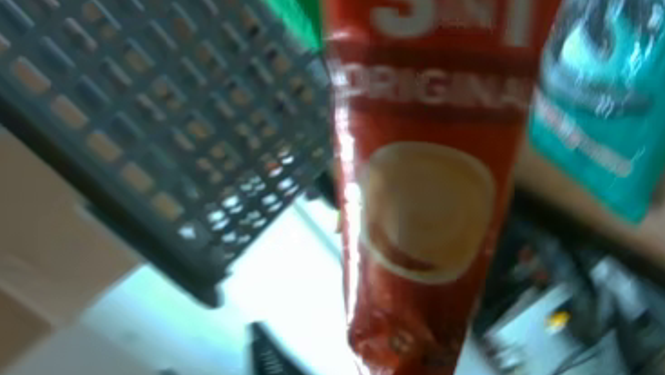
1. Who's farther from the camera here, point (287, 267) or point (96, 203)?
point (287, 267)
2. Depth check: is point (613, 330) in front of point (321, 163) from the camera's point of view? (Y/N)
Y
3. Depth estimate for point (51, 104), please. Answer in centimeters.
47.4
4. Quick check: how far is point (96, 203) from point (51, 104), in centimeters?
8.5
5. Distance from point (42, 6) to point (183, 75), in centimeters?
10.8
